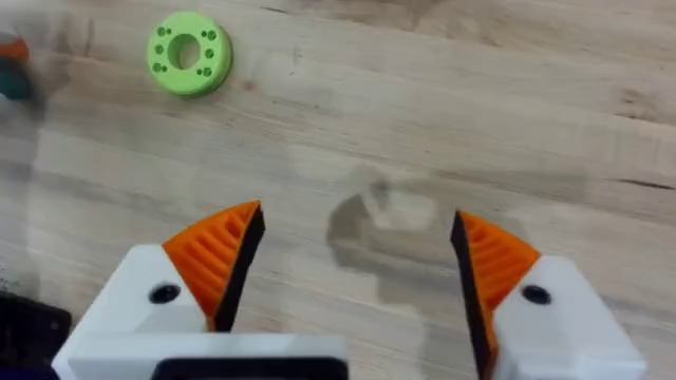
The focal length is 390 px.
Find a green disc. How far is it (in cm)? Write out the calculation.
Location: (186, 27)
Opposite edges: (159, 25), (218, 84)
Apparent size = √((218 − 159)² + (84 − 25)²) = 83 px
Real size ≈ 9.0 cm
Depth = focal length × real size / apparent size = 390 × 9.0 / 83 = 42.3 cm
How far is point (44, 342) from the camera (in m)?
0.434
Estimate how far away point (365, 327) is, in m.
0.399
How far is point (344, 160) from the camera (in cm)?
40.4
